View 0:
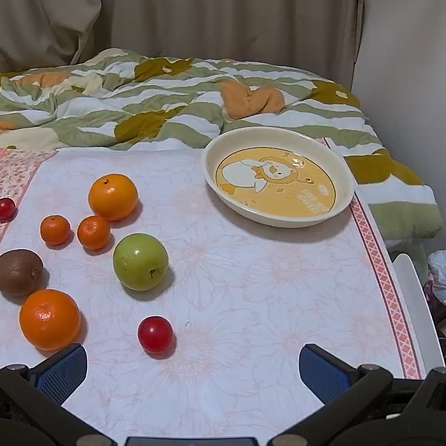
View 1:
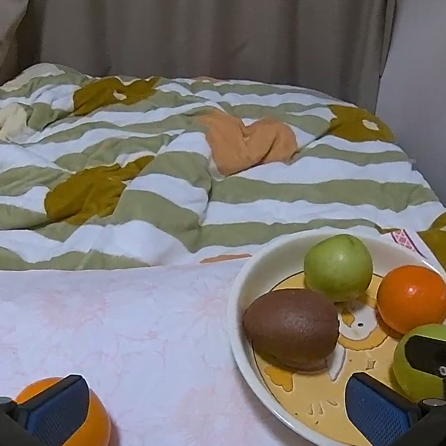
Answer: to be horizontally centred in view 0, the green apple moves right.
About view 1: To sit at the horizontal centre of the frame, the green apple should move left.
